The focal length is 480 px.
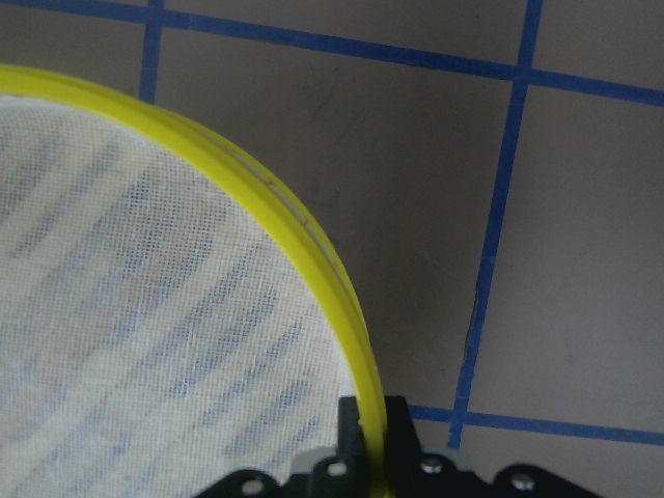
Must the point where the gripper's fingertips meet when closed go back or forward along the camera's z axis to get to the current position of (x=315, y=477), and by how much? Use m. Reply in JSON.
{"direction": "back", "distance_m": 0.050}

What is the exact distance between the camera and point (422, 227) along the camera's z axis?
32.0 cm

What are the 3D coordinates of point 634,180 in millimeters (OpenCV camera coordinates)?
(199, -44, 321)

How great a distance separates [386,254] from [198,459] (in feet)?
0.605

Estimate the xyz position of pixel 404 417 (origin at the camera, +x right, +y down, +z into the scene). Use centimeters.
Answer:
(1.9, 5.0, 14.0)

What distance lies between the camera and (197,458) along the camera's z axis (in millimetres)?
174

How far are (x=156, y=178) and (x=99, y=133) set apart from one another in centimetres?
2.4

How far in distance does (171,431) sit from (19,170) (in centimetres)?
10.5

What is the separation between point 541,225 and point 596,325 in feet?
0.272

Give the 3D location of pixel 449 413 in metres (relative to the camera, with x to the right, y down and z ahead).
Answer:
(0.079, 0.119, 0.341)

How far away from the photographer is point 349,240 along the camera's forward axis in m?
0.320

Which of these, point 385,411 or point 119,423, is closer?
point 385,411

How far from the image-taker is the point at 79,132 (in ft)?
0.514

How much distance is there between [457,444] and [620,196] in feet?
0.678

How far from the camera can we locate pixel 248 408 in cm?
17.0

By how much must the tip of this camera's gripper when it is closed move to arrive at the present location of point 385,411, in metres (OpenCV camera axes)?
(0.002, -0.014, -0.025)

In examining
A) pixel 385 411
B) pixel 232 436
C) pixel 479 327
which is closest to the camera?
pixel 385 411

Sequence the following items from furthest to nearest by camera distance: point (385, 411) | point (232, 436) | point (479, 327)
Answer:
point (479, 327) > point (232, 436) > point (385, 411)

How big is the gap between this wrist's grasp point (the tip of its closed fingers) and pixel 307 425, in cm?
2.3

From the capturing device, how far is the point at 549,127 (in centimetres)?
31.3

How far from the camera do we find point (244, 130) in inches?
12.07

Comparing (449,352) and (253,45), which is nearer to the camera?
(253,45)

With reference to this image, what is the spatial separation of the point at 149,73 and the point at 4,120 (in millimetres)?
162

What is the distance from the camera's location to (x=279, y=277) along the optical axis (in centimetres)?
15.8

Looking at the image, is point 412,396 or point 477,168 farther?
point 412,396

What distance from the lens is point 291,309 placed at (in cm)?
16.0

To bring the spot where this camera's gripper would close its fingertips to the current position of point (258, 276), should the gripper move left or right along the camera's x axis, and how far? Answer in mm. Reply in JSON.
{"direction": "left", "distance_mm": 37}
